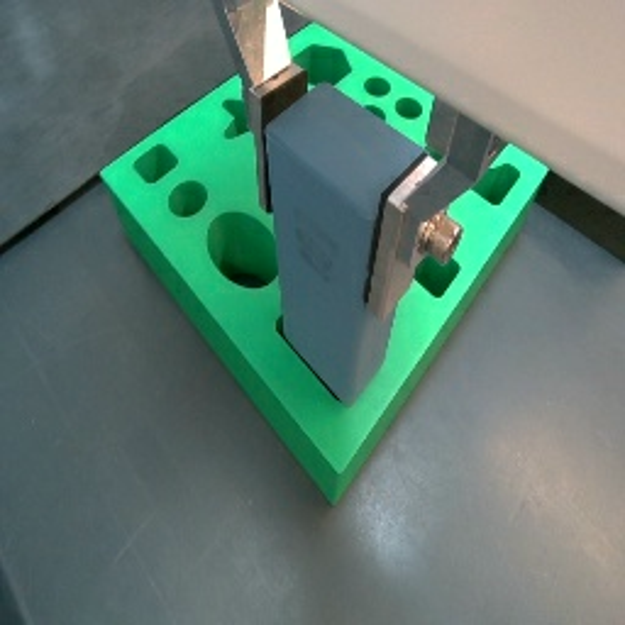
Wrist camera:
measured distance the spot at (79, 408) to the spot at (72, 501) (cm): 5
the spot at (72, 501)/the spot at (445, 245) farther from lens: spot at (72, 501)
the spot at (384, 521) camera depth (cm): 22
the spot at (15, 208) camera range (cm): 30
the spot at (57, 545) camera range (cm): 21
